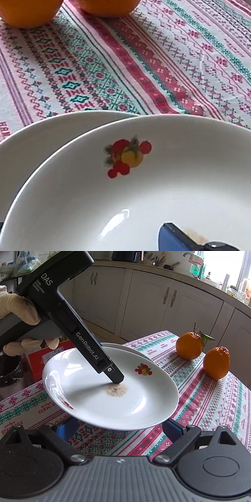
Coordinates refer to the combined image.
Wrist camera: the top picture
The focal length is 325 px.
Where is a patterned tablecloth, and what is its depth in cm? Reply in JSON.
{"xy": [90, 69], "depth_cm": 29.2}
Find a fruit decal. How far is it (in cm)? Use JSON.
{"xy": [131, 157], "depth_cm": 17.3}
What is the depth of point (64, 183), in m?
0.154
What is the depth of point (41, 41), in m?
0.308
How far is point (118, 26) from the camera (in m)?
0.350
